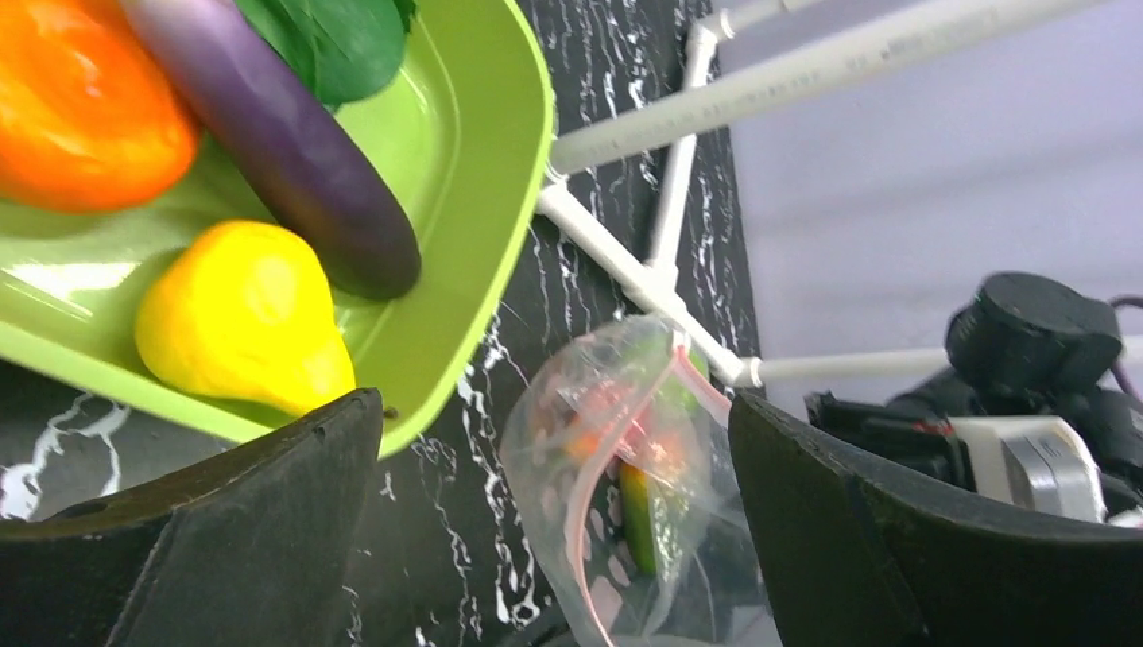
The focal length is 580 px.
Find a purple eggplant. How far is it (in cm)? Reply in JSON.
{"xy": [316, 181], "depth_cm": 23.9}
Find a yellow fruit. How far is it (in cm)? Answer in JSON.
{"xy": [236, 330], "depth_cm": 21.2}
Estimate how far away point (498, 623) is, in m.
0.389
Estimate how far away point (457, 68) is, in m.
0.360
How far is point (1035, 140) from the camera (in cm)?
62.4
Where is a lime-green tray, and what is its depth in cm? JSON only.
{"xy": [454, 128], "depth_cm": 37.6}
